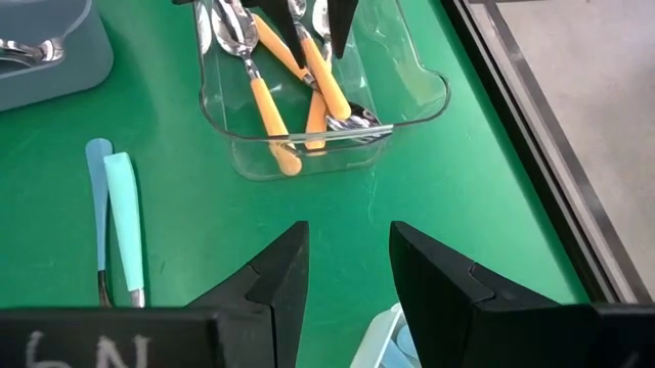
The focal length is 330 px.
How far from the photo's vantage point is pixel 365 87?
351mm

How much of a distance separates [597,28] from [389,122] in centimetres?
215.2

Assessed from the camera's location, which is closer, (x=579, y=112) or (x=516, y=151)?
(x=516, y=151)

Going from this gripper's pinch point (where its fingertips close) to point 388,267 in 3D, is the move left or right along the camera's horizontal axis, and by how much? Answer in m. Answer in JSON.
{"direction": "right", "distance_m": 0.045}

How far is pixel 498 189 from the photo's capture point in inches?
13.39

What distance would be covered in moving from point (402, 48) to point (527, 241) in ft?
0.802

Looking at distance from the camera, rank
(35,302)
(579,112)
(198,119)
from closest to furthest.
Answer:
(35,302)
(198,119)
(579,112)

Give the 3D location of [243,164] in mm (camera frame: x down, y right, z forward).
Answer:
(-16, -73, 298)

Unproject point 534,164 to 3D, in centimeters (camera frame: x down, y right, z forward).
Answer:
(-1.9, 21.8, 34.5)

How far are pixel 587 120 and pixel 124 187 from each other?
6.344 feet

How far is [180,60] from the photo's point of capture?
0.321 m

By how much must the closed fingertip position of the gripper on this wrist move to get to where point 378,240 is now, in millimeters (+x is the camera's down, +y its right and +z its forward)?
(34, 37, 189)

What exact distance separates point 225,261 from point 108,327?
0.812 feet

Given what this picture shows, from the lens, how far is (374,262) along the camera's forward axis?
0.291 m

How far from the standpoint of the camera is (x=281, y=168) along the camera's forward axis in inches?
11.74

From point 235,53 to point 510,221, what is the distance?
319mm

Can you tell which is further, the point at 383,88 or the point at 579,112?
the point at 579,112

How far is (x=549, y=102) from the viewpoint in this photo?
1548 millimetres

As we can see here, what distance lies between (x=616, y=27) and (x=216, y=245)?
2.451 metres

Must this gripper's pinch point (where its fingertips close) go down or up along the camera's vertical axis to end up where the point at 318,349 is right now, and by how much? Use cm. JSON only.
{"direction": "down", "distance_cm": 11.2}

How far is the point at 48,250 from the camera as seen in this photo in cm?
24.8

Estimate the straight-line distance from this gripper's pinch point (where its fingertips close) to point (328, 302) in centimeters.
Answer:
18.3

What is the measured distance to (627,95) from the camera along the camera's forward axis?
1663 mm

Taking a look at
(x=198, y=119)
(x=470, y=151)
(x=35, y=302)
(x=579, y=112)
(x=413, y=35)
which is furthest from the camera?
(x=579, y=112)

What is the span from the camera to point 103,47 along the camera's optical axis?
0.898 feet

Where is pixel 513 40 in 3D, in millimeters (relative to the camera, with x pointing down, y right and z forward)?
(-699, 926, 1629)

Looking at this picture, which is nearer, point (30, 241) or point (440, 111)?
point (30, 241)
